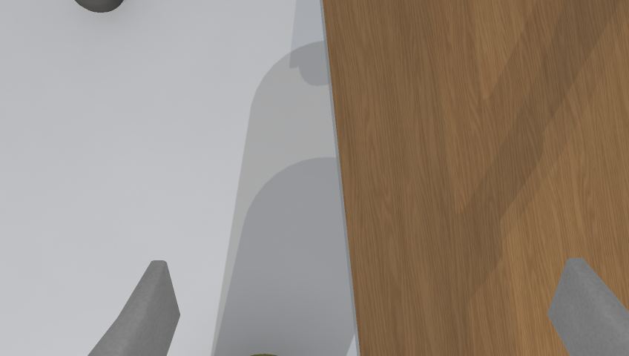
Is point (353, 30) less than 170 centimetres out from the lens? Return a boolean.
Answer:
True
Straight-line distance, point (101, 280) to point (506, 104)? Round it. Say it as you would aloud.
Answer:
One hundred four centimetres
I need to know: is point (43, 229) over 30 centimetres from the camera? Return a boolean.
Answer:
False
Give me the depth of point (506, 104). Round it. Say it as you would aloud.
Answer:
One hundred seven centimetres
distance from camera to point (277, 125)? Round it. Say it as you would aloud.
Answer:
Twenty-three centimetres
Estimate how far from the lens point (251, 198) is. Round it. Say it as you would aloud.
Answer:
Twenty-three centimetres
